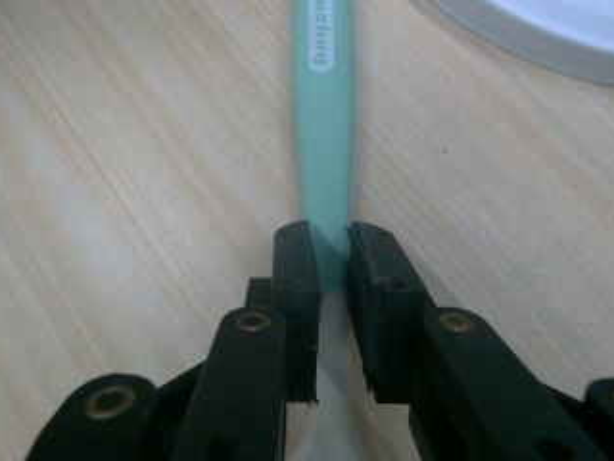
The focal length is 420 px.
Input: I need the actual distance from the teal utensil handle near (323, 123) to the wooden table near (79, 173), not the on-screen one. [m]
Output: Approximately 0.078 meters
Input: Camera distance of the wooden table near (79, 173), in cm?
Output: Approximately 12.3 centimeters
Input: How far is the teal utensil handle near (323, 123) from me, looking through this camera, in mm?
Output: Approximately 95 millimeters
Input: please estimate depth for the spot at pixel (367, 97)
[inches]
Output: Approximately 4.9 inches
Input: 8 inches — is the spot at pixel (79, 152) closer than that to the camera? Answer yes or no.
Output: Yes
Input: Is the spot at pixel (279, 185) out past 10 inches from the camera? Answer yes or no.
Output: No
